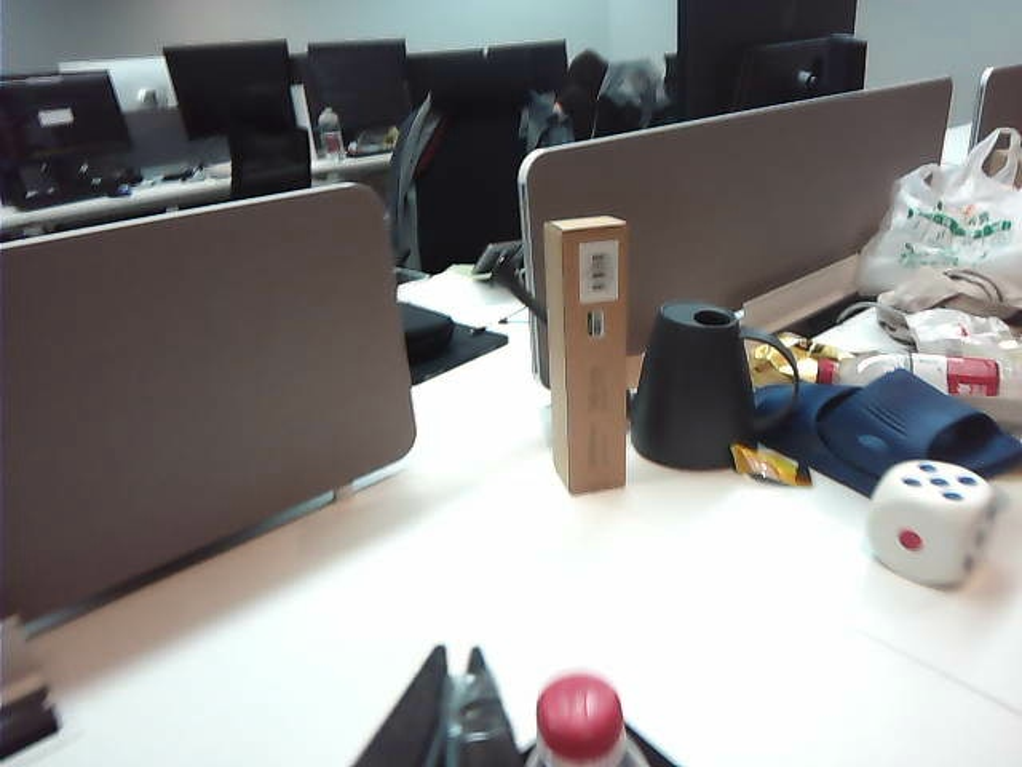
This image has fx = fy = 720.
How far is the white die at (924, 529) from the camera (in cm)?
63.0
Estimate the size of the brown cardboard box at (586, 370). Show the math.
Real size ≈ 29.4 cm
Endpoints: (586, 219), (586, 491)
Size in the image = 491 - 219 = 272 px
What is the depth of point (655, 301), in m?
1.06
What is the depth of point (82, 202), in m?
3.11
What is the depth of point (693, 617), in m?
0.61
